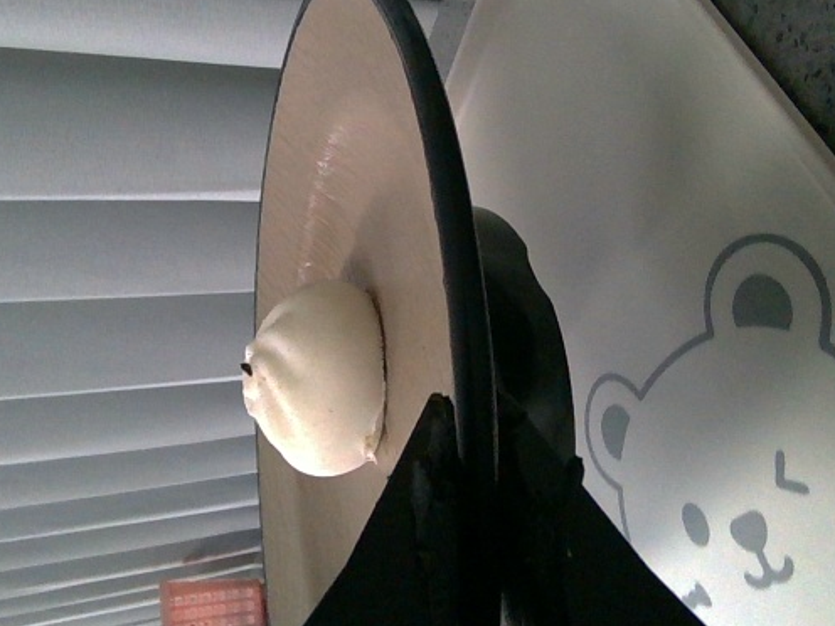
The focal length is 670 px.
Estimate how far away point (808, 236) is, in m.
0.133
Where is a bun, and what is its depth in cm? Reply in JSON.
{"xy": [315, 376], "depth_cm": 17.4}
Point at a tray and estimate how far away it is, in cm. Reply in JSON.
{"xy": [648, 256], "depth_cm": 18.0}
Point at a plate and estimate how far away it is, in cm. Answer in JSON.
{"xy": [364, 189], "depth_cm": 18.7}
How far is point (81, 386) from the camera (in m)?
0.591
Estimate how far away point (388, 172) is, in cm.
16.9
